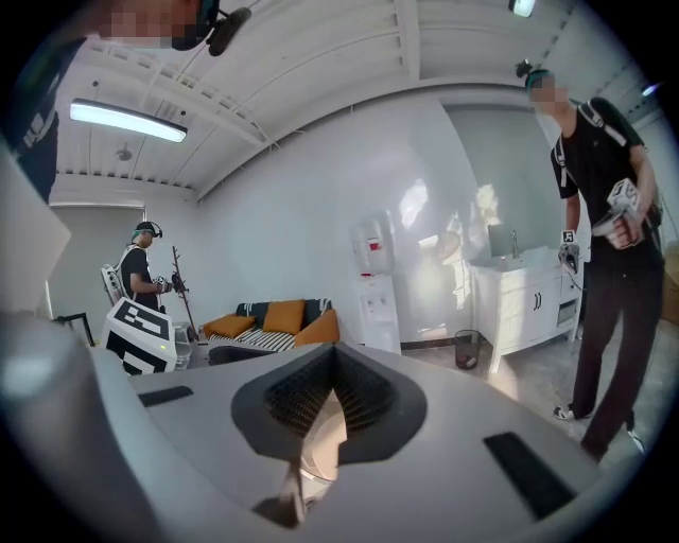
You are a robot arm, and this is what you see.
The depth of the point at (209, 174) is 7 ft.
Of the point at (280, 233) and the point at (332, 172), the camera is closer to the point at (332, 172).
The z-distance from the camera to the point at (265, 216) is 6 ft.
